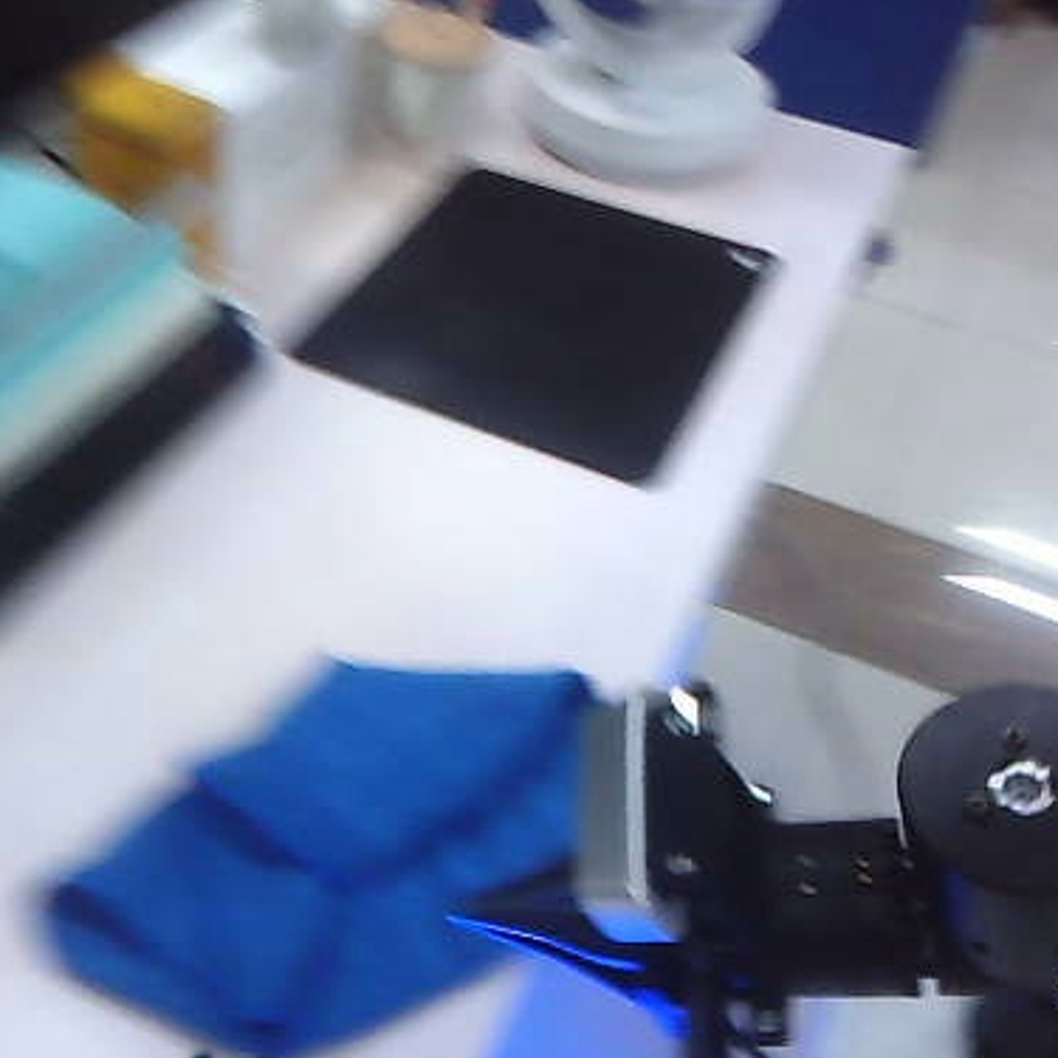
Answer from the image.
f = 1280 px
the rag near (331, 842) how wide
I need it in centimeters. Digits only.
13.9
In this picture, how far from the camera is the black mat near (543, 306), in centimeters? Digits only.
91.6
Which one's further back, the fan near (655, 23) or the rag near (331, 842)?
fan
